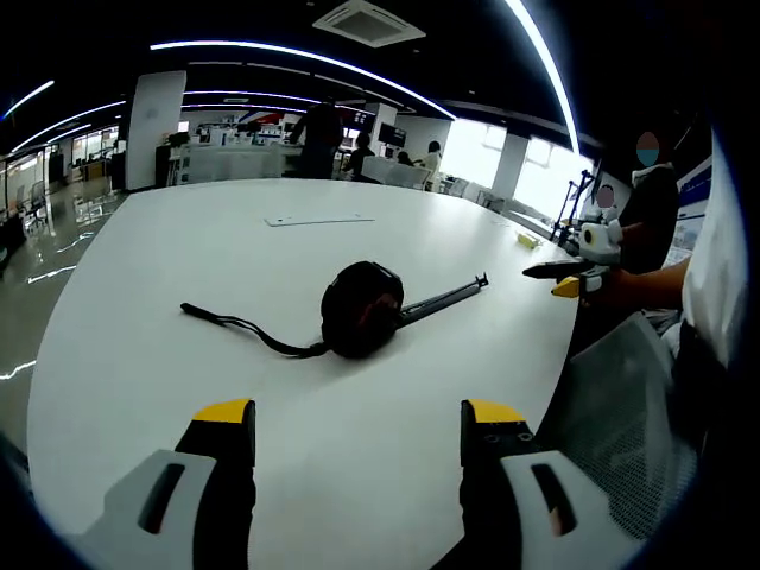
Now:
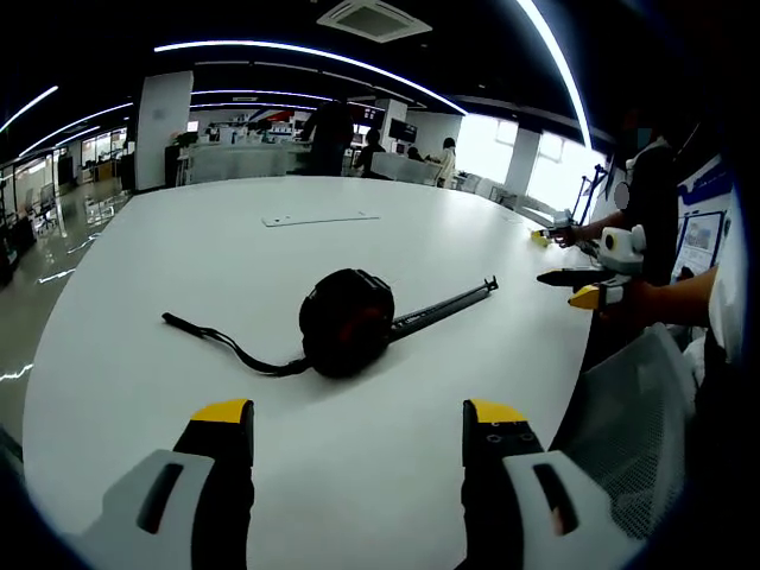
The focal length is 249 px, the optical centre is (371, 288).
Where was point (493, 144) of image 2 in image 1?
[481, 149]
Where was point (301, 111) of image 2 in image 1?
[290, 113]
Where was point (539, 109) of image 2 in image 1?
[528, 115]
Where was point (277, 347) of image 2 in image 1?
[297, 332]
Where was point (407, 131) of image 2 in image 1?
[396, 135]
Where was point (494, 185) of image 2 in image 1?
[481, 190]
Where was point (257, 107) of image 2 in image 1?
[247, 109]
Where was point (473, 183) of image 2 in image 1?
[460, 187]
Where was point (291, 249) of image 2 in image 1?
[296, 247]
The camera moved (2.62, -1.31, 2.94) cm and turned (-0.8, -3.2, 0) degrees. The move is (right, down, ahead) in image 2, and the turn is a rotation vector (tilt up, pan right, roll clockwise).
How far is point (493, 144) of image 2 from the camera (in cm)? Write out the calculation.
Same point in image 1: (481, 149)
Lens distortion: too large to triangulate
Depth by eye ≈ 472.4 cm
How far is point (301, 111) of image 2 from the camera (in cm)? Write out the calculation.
Same point in image 1: (290, 113)
Lens distortion: too large to triangulate
Depth by eye ≈ 514.0 cm
